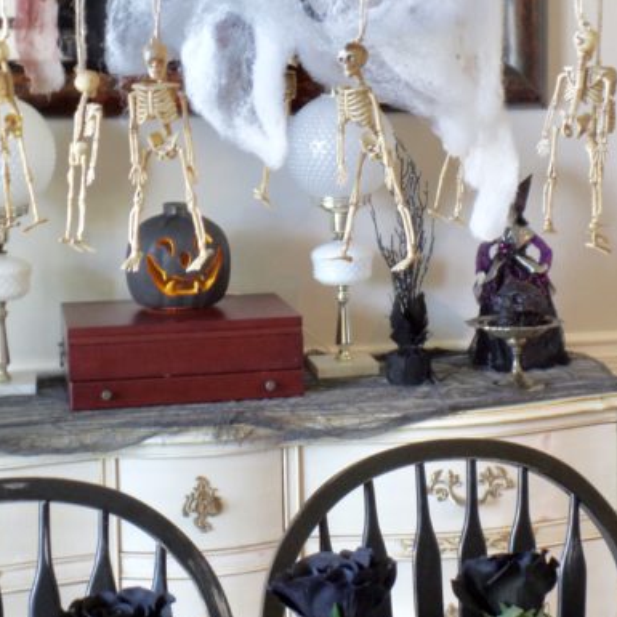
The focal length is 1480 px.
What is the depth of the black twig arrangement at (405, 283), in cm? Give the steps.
Opposite edges: (398, 142), (408, 387)
Actual span ≈ 40.2 cm
Apparent span = sqrt((408 - 398)^2 + (387 - 142)^2) = 245 px
Depth = focal length * actual span / apparent span = 1480 * 40.2 / 245 = 242.8 cm
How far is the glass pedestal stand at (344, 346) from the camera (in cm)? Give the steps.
Opposite edges: (327, 202), (343, 381)
Actual span ≈ 29.9 cm
Apparent span = sqrt((343 - 327)^2 + (381 - 202)^2) = 180 px
Depth = focal length * actual span / apparent span = 1480 * 29.9 / 180 = 245.8 cm
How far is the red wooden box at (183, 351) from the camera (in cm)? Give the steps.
Opposite edges: (63, 358), (304, 344)
Actual span ≈ 37.1 cm
Apparent span = sqrt((304 - 63)^2 + (358 - 344)^2) = 241 px
Depth = focal length * actual span / apparent span = 1480 * 37.1 / 241 = 227.8 cm
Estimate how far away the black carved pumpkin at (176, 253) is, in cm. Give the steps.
Opposite edges: (178, 202), (178, 311)
Actual span ≈ 17.3 cm
Apparent span = 311 - 202 = 109 px
Depth = focal length * actual span / apparent span = 1480 * 17.3 / 109 = 234.9 cm
